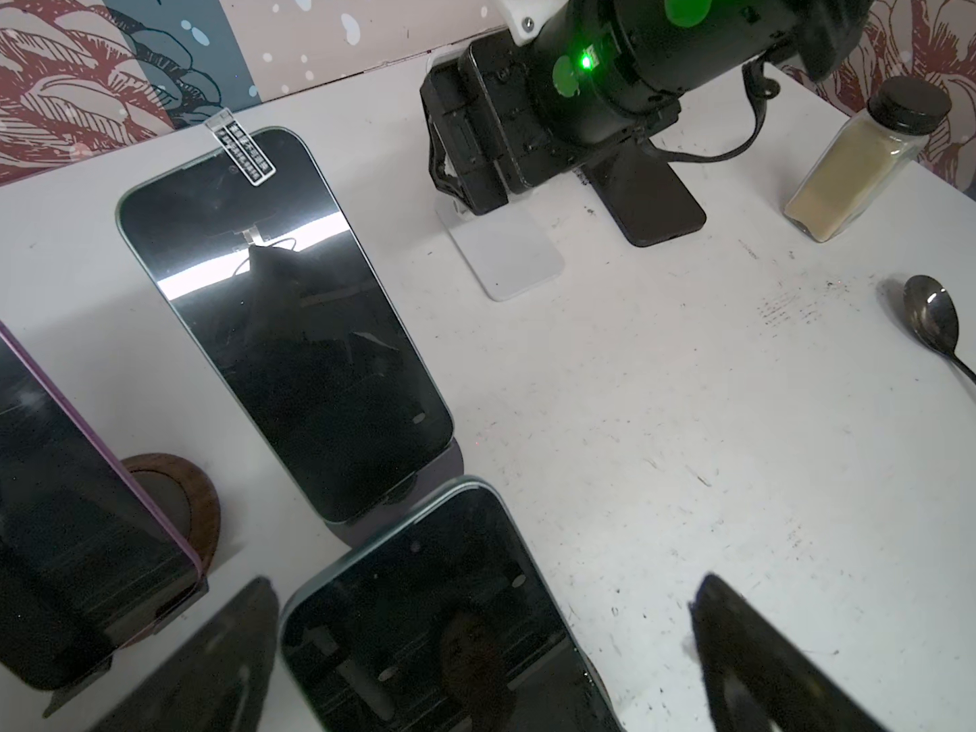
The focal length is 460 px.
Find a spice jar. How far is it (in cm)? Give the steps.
Location: (860, 158)
Edge pixels: (840, 130), (893, 179)
Apparent size = √((893 - 840)² + (179 - 130)²) = 72 px
Real size ≈ 4.8 cm
Depth = focal length × real size / apparent size = 460 × 4.8 / 72 = 30.7 cm
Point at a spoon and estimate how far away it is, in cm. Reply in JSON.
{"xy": [958, 355], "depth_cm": 32.4}
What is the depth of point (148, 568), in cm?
20.5
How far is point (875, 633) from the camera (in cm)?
23.9
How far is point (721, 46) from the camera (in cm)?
14.9
